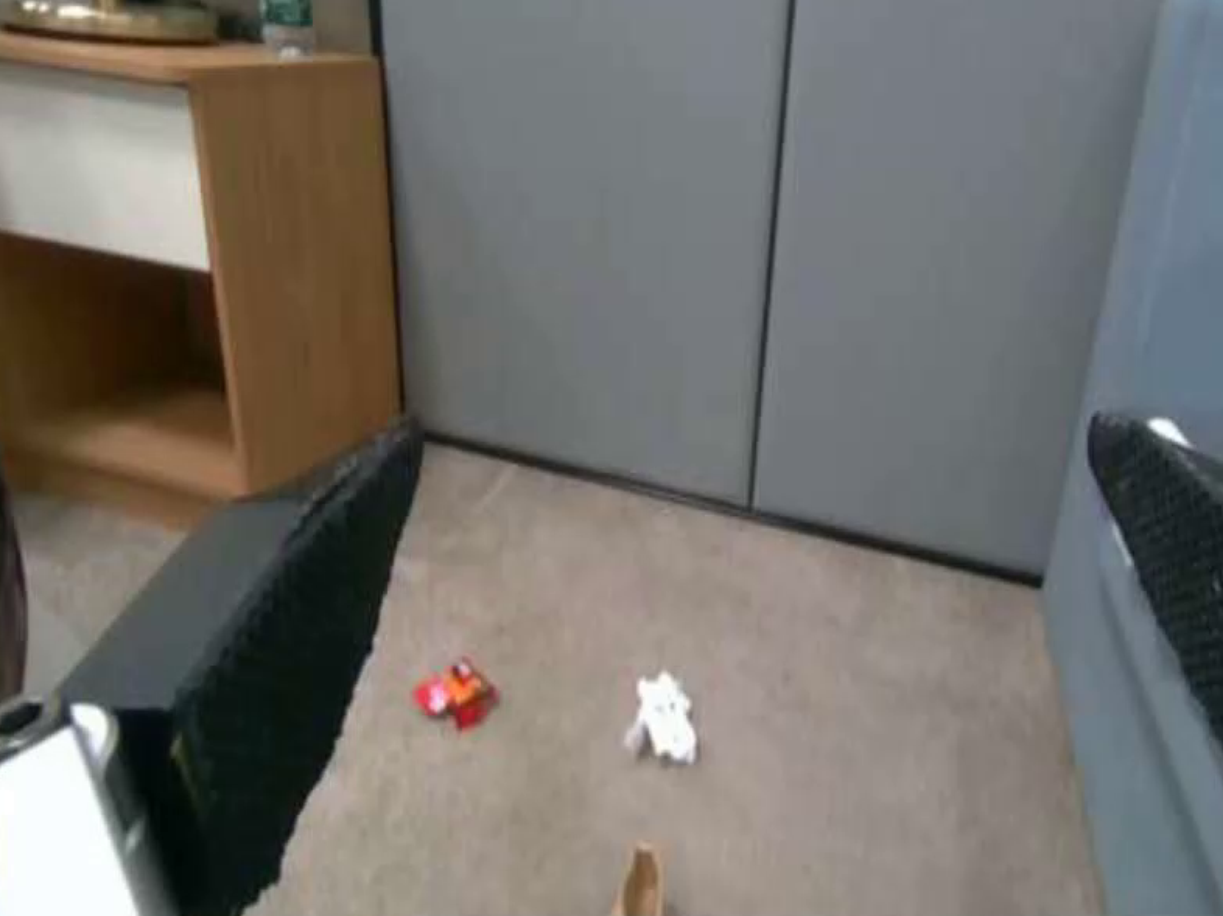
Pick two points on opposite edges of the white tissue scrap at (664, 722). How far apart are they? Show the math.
Physical size ≈ 7.1 cm
Edge pixels: (658, 755), (673, 677)
Apparent size = sqrt((673 - 658)^2 + (755 - 677)^2) = 79 px
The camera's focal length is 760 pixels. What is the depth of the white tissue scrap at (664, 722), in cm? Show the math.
Depth = focal length * physical size / apparent size = 760 * 7.1 / 79 = 68.3 cm
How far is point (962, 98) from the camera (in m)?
0.83
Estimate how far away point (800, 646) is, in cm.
82.7
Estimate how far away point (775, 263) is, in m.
0.95
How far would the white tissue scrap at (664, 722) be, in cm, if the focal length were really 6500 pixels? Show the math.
Depth = focal length * physical size / apparent size = 6500 * 7.1 / 79 = 584.2 cm
